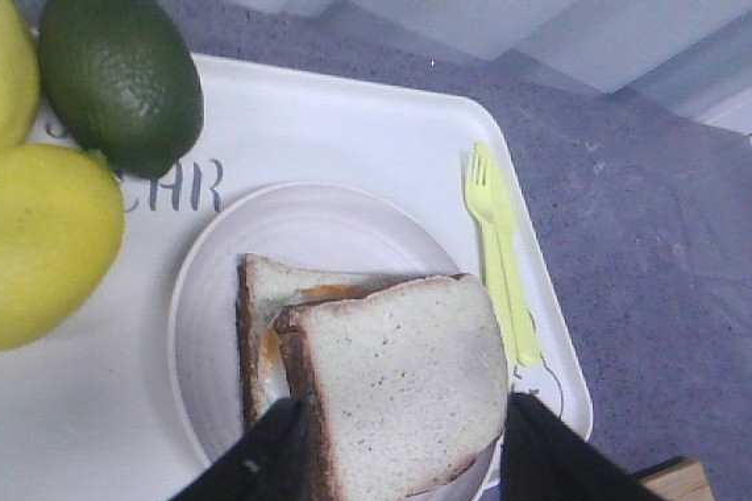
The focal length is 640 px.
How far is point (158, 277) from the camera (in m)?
0.315
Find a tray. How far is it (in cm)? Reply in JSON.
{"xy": [86, 442], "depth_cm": 27.4}
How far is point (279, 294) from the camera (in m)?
0.322
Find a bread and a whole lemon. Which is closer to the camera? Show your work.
Bread: pixel (399, 368), depth: about 32.1 cm
Whole lemon: pixel (52, 197), depth: about 23.6 cm
Compare the depths: 23.6 < 32.1
Closer to the camera: whole lemon
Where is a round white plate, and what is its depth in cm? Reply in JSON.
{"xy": [308, 224], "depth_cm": 38.0}
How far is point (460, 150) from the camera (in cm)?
48.5
